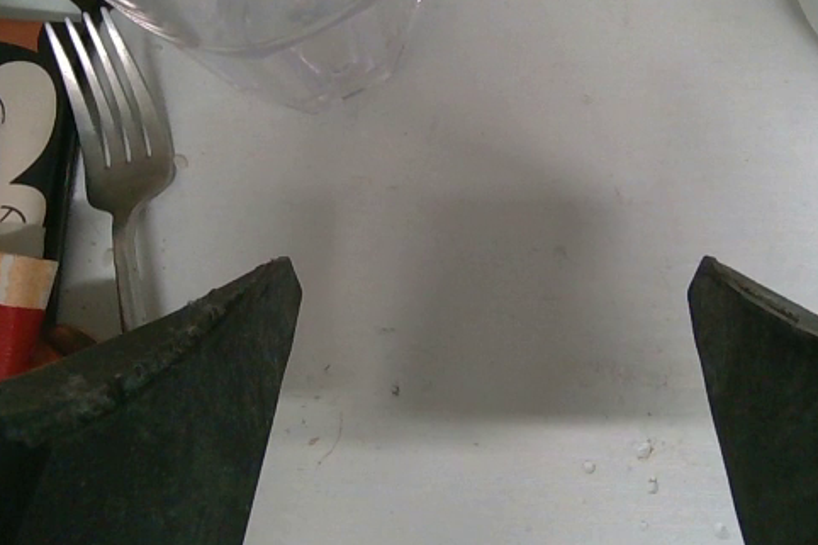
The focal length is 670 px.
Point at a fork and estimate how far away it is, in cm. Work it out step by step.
Position in the image: (128, 148)
Edge pixels: (86, 176), (171, 155)
Apparent size = sqrt((171 - 86)**2 + (176 - 155)**2) = 88 px
True size ~ 2.5 cm
Depth = focal length * true size / apparent size = 670 * 2.5 / 88 = 19.0 cm
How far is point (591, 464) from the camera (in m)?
0.17
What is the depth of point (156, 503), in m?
0.08
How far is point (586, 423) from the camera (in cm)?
17.1
